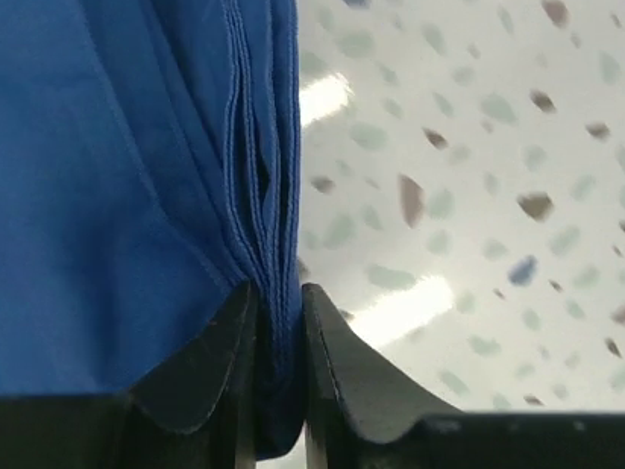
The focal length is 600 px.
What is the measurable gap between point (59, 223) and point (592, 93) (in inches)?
11.64

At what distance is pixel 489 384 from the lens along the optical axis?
1.148 ft

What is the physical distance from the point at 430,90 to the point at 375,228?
81 mm

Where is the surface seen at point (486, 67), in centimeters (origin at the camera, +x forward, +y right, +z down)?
(33.3, 9.6, -9.3)

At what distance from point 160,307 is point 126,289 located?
0.018 m

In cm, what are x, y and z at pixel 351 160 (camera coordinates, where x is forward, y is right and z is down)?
(32.6, 2.1, -4.0)

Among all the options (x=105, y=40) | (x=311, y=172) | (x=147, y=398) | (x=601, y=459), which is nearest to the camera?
(x=601, y=459)

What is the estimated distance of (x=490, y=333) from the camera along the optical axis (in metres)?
0.347

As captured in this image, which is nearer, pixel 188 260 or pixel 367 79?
pixel 188 260

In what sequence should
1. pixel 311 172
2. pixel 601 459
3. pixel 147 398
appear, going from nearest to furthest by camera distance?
pixel 601 459
pixel 147 398
pixel 311 172

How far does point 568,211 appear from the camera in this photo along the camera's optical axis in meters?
0.348

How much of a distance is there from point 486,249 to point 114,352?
0.207 metres

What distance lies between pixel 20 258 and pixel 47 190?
0.112 ft

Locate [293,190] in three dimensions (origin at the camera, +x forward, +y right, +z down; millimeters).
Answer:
(174, -6, -13)

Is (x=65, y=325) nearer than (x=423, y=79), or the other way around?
(x=65, y=325)

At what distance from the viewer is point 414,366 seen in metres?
0.342

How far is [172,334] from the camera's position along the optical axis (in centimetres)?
28.0

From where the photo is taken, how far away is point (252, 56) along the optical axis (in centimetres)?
17.6

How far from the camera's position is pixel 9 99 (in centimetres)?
26.1

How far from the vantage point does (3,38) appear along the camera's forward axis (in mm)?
257

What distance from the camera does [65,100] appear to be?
0.263 meters

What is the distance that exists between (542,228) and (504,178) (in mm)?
37

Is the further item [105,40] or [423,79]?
[423,79]
